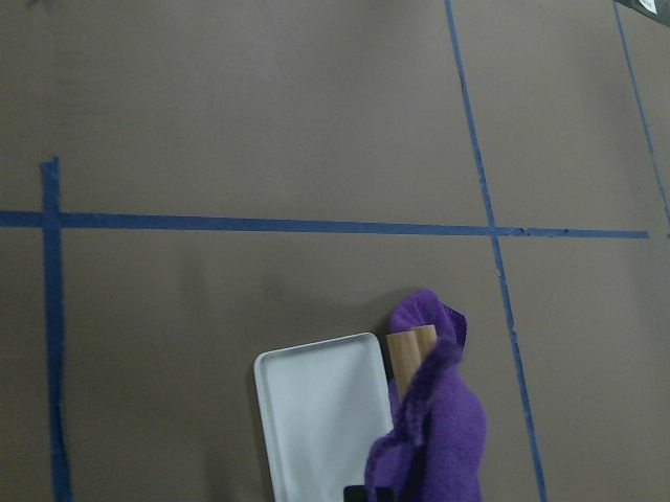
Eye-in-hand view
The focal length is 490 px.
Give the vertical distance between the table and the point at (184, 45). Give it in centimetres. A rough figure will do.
0 cm

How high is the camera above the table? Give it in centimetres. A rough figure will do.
33 cm

